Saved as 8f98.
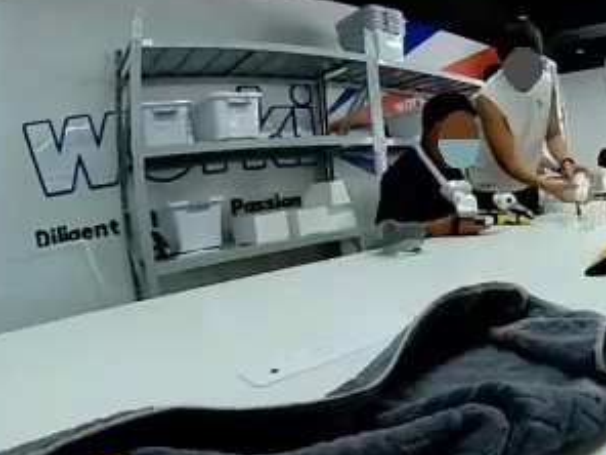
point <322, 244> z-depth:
3451 millimetres
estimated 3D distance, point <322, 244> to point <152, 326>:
2771 millimetres
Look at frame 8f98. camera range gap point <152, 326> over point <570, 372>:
406 millimetres
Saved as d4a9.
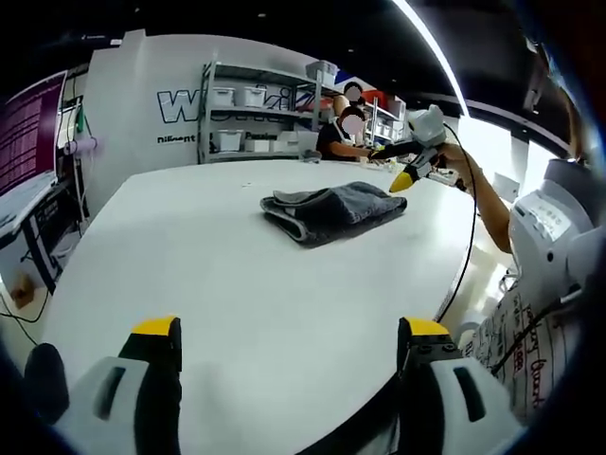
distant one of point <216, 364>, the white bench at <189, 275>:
the white bench at <189, 275>
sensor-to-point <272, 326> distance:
167 millimetres
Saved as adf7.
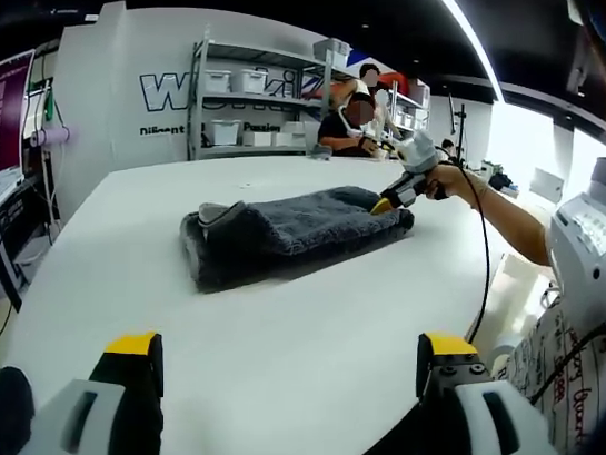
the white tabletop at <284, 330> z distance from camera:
194 millimetres
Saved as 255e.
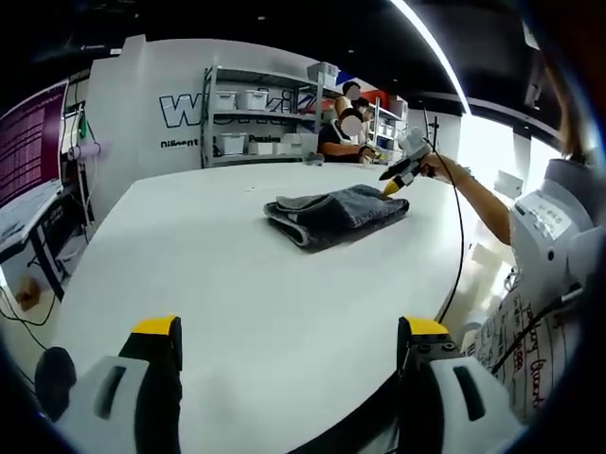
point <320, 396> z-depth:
110 millimetres
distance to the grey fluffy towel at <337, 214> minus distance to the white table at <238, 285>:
107 millimetres
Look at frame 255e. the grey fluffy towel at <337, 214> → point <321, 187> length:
376 millimetres
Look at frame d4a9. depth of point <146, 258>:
226 millimetres
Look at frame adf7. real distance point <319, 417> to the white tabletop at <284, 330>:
89 millimetres
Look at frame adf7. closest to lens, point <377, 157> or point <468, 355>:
point <468, 355>
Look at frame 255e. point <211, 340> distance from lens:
149 millimetres
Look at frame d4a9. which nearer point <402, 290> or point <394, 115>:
point <402, 290>
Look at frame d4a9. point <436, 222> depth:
480 millimetres
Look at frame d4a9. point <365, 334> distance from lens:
163 millimetres
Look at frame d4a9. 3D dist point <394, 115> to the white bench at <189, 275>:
5860 millimetres
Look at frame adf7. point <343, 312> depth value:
222 millimetres
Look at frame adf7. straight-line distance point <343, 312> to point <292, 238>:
107 millimetres
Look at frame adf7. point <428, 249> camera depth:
367 millimetres
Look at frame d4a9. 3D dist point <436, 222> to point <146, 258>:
674 millimetres
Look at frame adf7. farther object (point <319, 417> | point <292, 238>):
point <292, 238>
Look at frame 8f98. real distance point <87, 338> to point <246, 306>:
302 millimetres
